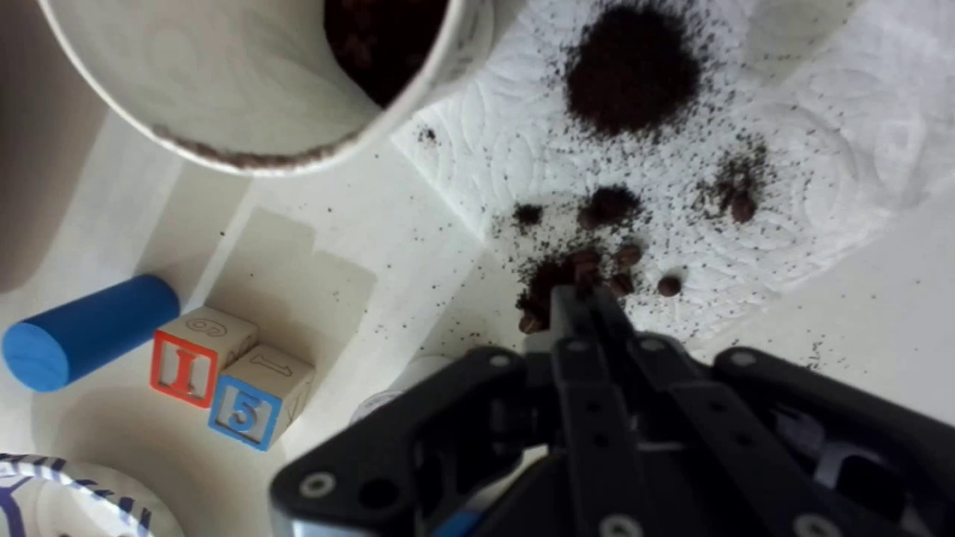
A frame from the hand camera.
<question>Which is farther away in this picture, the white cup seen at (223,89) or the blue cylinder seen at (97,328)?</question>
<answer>the blue cylinder</answer>
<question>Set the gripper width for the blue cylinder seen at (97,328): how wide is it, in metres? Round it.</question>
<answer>about 0.03 m</answer>
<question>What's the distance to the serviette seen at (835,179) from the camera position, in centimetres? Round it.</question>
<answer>about 19 cm</answer>
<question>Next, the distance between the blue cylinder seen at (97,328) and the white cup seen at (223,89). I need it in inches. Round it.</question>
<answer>about 6 in</answer>
